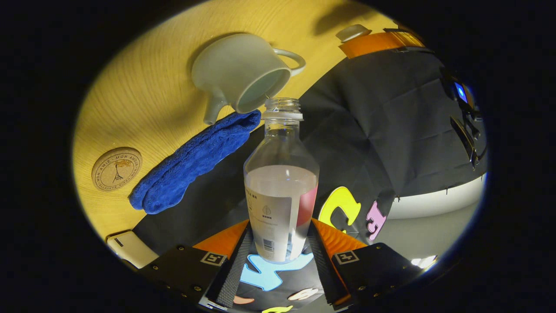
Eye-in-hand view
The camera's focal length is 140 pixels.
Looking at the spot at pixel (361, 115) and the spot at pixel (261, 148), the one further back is the spot at pixel (361, 115).
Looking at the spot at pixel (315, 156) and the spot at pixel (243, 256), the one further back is the spot at pixel (315, 156).
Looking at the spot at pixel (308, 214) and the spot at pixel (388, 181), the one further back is the spot at pixel (388, 181).
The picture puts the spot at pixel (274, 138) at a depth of 9.3 cm.
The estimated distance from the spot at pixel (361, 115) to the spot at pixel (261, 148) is 77.8 cm.
